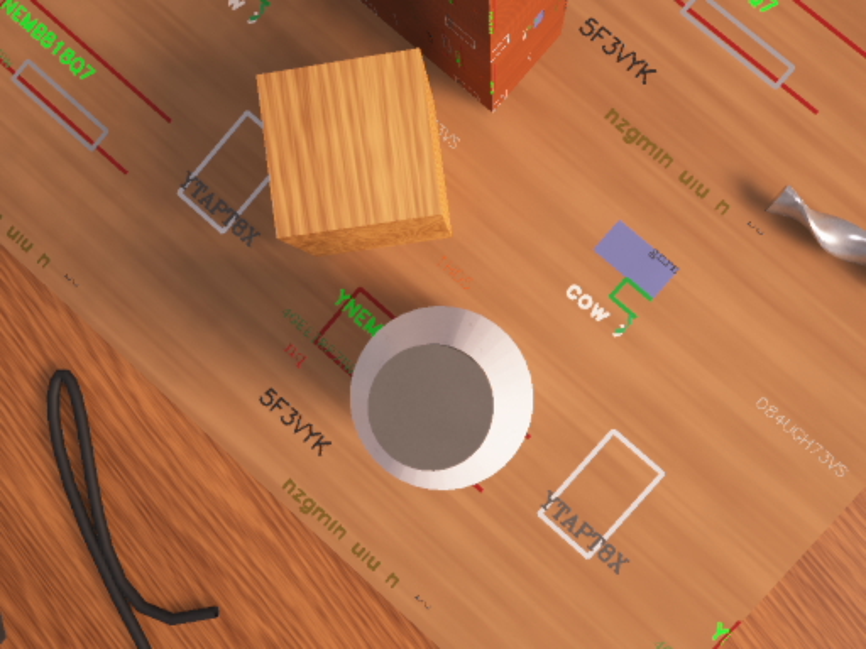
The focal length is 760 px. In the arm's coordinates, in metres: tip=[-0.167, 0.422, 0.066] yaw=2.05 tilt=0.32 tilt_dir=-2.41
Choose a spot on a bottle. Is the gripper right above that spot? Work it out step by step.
Bottle: pixel (440, 398)
Spot straight below the gripper: (468, 457)
Offset right in the picture ≈ -0.006 m
Offset up in the picture ≈ 0.014 m
Picture right, in the arm's axes = (cos(yaw), sin(yaw)) = (cos(2.05), sin(2.05)) = (-0.461, 0.887)
Picture up, in the arm's axes = (-sin(yaw), cos(yaw)) = (-0.887, -0.461)
Move = offset right × picture right + offset up × picture up = -0.006 × (-0.461, 0.887) + 0.014 × (-0.887, -0.461) = (-0.010, -0.012) m
New position = tip + move = (-0.167, 0.422) + (-0.010, -0.012) = (-0.177, 0.410) m
Length of the move = √((-0.010)² + (-0.012)²) = 0.016 m
Lined up (within 0.02 m)? 0.016 < 0.02, so yes
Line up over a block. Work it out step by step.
Block: pixel (354, 154)
Spot straight below the gripper: (468, 457)
Offset right in the picture ≈ -0.034 m
Offset up in the picture ≈ 0.086 m
Picture right, in the arm's axes = (cos(yaw), sin(yaw)) = (cos(2.05), sin(2.05)) = (-0.461, 0.887)
Picture up, in the arm's axes = (-sin(yaw), cos(yaw)) = (-0.887, -0.461)
Move = offset right × picture right + offset up × picture up = -0.034 × (-0.461, 0.887) + 0.086 × (-0.887, -0.461) = (-0.061, -0.070) m
New position = tip + move = (-0.167, 0.422) + (-0.061, -0.070) = (-0.228, 0.352) m
Length of the move = √((-0.061)² + (-0.070)²) = 0.093 m
Lined up to begin with (within 0.02 m)? 0.093 ≥ 0.02, so no
